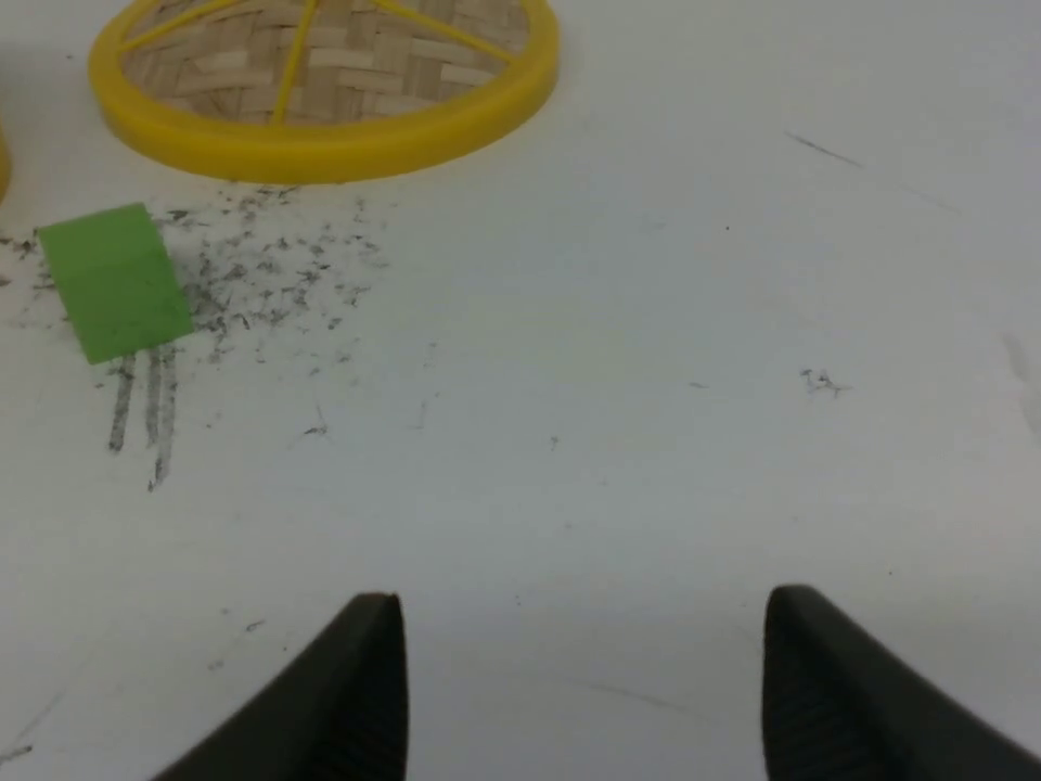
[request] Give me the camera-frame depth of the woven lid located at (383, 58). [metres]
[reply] 0.433 metres.
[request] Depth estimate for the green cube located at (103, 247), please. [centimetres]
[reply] 31.6 centimetres.
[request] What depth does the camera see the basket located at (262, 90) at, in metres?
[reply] 0.418 metres.
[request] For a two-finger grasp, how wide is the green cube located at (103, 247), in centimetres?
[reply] 3.5 centimetres.
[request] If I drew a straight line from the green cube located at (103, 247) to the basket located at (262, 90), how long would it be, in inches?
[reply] 5.3 inches.
